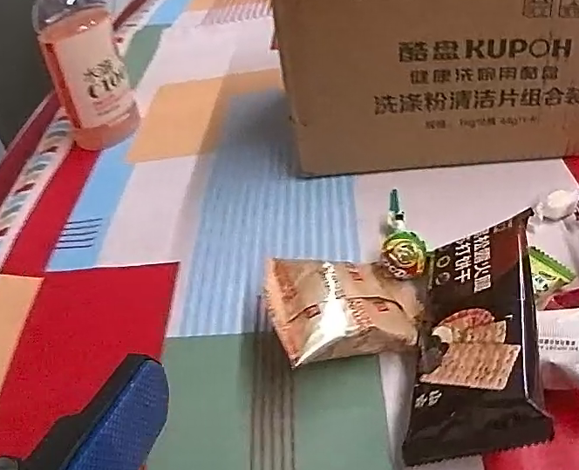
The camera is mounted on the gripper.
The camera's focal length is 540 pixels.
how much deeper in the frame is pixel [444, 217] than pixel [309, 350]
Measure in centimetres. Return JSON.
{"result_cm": 9.4}
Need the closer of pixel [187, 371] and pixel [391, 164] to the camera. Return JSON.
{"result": "pixel [187, 371]"}
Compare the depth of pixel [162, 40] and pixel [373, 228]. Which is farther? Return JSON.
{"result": "pixel [162, 40]"}
